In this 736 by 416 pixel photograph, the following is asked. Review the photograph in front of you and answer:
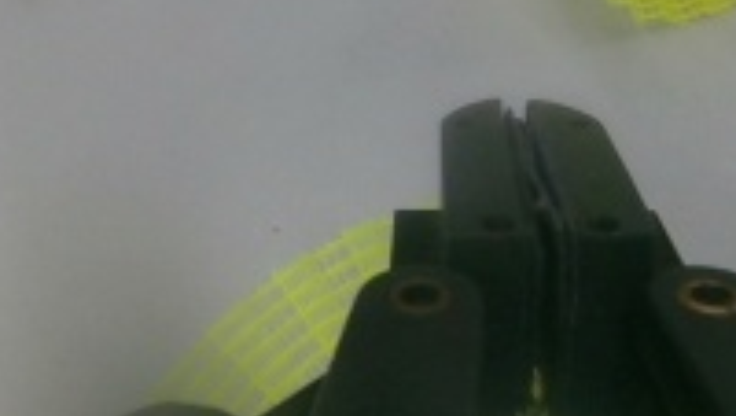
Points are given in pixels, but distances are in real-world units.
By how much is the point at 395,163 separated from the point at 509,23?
1.91 inches

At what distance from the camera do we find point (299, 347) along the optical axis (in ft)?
0.555

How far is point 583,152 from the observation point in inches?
3.71

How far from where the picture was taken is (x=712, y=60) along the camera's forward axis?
185mm

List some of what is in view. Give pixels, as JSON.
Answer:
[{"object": "pinched mesh", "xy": [274, 322]}]

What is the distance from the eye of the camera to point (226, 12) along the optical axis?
0.212m

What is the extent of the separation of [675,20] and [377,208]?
0.291 ft

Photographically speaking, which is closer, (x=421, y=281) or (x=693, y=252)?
(x=421, y=281)

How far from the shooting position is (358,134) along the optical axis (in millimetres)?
190

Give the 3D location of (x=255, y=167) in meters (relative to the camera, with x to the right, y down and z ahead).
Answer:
(-0.025, -0.010, 0.190)

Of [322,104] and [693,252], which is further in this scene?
[322,104]

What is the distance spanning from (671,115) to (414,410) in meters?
0.143

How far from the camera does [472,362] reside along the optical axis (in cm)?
6.5

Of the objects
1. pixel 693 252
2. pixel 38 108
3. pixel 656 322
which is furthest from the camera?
pixel 38 108

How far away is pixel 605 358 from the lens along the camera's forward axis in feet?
0.259

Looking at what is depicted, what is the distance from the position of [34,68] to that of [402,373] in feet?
0.592

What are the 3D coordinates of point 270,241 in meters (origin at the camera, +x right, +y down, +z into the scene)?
(-0.021, 0.007, 0.181)

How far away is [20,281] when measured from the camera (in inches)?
7.32
